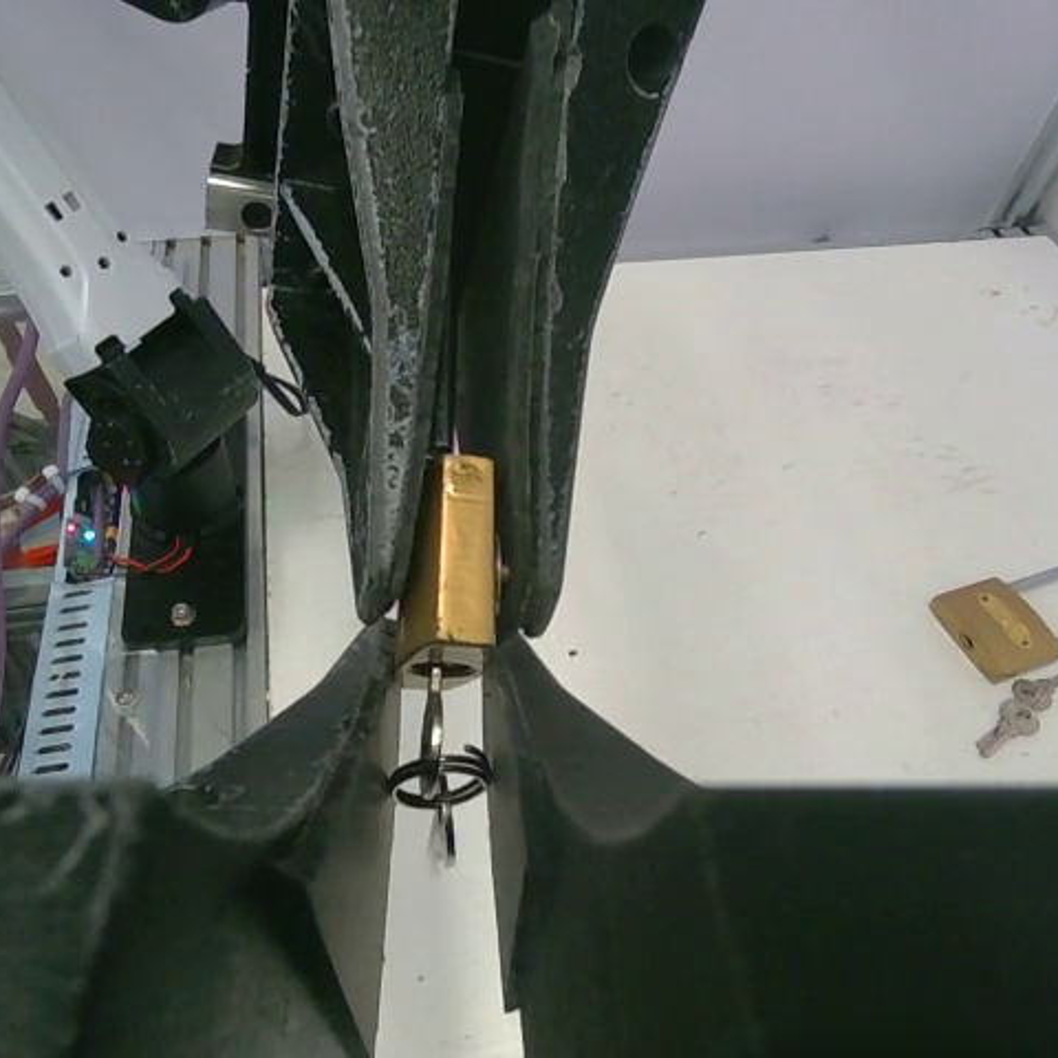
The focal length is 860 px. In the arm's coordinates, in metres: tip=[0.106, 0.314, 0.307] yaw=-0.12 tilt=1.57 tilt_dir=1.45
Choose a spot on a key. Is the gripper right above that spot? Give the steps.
Key: at (1017, 721)
Spot straight below the gripper: (442, 636)
Offset right in the image ~ 0.314 m
Offset up in the image ~ 0.136 m (measured in the arm's xy plane; from this camera angle, the point appears below the landing spot)
Image right, in the arm's axes = (cos(yaw), sin(yaw)) = (cos(-0.12), sin(-0.12)) = (0.993, -0.120)
Image up, in the arm's axes = (-sin(yaw), cos(yaw)) = (0.120, 0.993)
Move = offset right * image right + offset up * image up = 0.314 * (0.993, -0.120) + 0.136 * (0.120, 0.993) = (0.328, 0.097) m
Target = tip + move = (0.106, 0.314) + (0.328, 0.097) = (0.434, 0.411) m
Distance to move = sqrt(0.328**2 + 0.097**2) = 0.342 m
Lined up (within 0.02 m)? 0.342 >= 0.02, so no
